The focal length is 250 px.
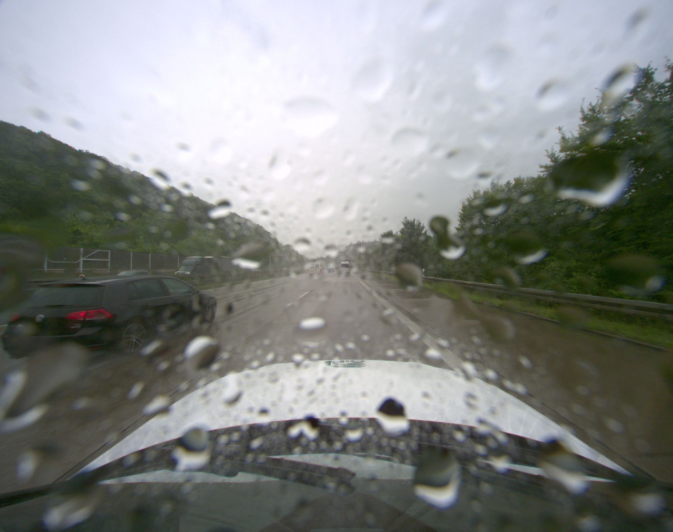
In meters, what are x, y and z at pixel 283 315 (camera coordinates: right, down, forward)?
(-1.81, 1.58, 7.94)

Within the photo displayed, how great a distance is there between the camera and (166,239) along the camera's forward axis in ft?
206

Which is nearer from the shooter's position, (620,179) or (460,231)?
(620,179)

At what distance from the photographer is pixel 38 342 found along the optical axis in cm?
313

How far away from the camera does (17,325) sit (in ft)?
9.85

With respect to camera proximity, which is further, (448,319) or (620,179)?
(620,179)

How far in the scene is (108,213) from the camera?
4896 cm

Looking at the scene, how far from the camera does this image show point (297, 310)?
8.74 metres

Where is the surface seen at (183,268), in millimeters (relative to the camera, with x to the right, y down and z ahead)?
(-35051, 826, 56001)

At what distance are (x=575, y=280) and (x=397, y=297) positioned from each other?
22.2 feet

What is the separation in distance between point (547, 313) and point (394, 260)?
4207 centimetres

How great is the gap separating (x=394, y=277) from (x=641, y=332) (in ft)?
77.9

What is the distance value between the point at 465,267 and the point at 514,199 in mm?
5813

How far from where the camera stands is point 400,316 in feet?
24.2

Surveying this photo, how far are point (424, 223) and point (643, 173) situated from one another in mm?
33685

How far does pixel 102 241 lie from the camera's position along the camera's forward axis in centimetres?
3742

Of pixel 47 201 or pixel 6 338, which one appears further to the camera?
pixel 47 201

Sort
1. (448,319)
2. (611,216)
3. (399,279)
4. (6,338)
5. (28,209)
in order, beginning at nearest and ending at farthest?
1. (6,338)
2. (448,319)
3. (611,216)
4. (399,279)
5. (28,209)

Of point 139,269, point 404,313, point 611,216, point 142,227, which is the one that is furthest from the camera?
point 142,227

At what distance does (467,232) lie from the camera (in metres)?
19.6

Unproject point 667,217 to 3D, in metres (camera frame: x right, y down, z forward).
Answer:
(9.85, -1.39, 7.59)

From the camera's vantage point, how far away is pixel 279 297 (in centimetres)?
1304

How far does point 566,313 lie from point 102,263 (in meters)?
51.9
